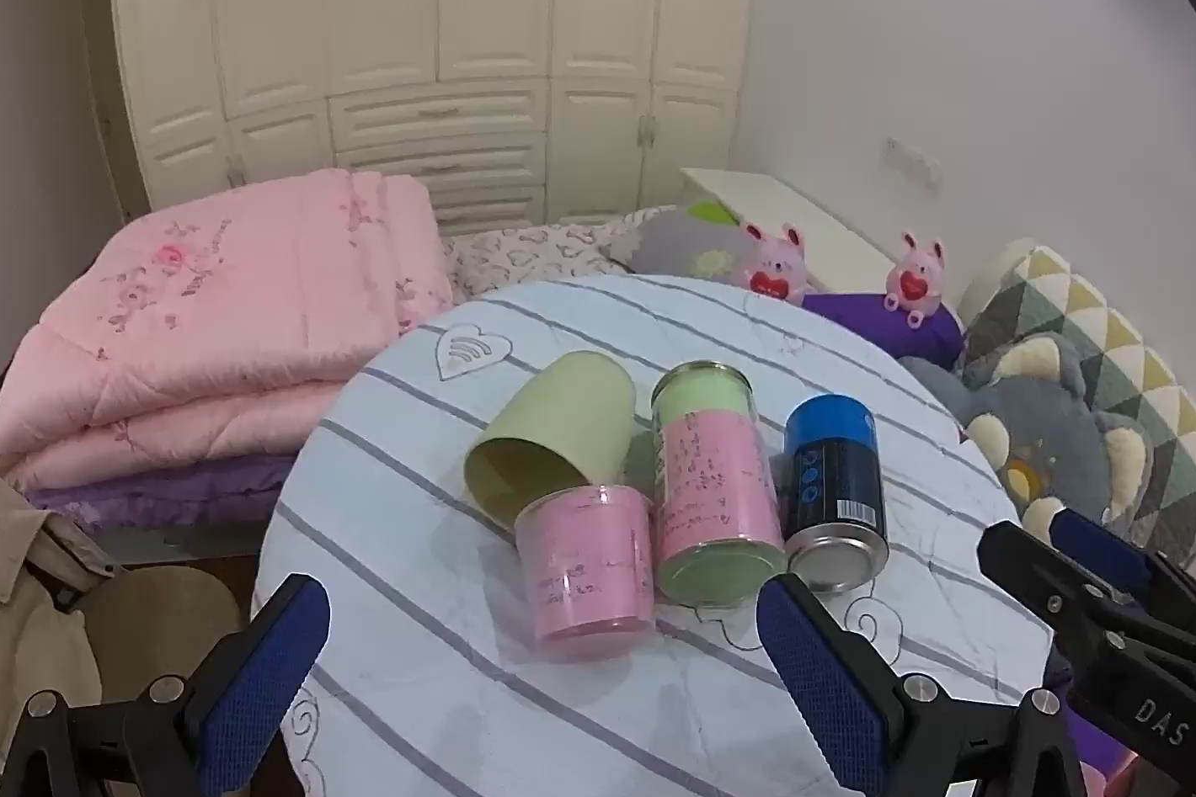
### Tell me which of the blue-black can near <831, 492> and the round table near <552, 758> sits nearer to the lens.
The round table is the nearer one.

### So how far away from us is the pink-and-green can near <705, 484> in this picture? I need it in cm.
About 24.6 cm from the camera.

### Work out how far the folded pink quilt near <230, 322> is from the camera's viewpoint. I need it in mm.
About 729 mm from the camera.

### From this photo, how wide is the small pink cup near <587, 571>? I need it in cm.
Approximately 5.9 cm.

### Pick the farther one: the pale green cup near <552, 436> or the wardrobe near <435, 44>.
Looks like the wardrobe.

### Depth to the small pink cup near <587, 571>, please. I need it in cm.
Roughly 21.8 cm from the viewpoint.

